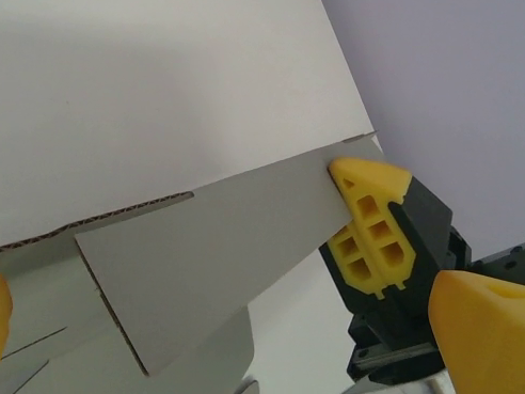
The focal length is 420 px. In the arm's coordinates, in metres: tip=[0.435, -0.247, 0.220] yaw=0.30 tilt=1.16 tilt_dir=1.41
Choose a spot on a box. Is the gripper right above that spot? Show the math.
Box: at (218, 257)
Spot straight below the gripper: (165, 302)
Gap right in the image ≈ 0.020 m
Gap up in the image ≈ 0.015 m
Image right, in the arm's axes = (cos(yaw), sin(yaw)) = (cos(0.30), sin(0.30)) = (0.955, 0.296)
Image up, in the arm's axes = (-sin(yaw), cos(yaw)) = (-0.296, 0.955)
Move = gap right · image right + gap up · image up = 0.020 · (0.955, 0.296) + 0.015 · (-0.296, 0.955) = (0.015, 0.020) m
Target = tip + move = (0.435, -0.247) + (0.015, 0.020) = (0.450, -0.227) m
Length of the move = √(0.015² + 0.020²) = 0.025 m
Lined up (within 0.02 m)? 0.025 ≥ 0.02, so no
